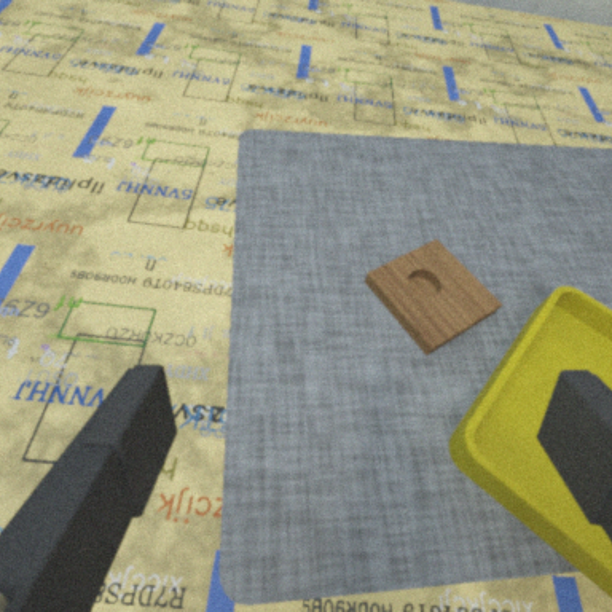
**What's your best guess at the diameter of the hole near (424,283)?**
Roughly 0.022 m.

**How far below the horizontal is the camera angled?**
Roughly 57°.

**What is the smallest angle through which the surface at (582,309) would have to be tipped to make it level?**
Roughly 88°.

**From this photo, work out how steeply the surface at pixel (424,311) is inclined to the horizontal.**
Roughly 0°.

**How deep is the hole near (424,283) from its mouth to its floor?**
Roughly 0.009 m.

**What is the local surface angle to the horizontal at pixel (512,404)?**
Roughly 0°.

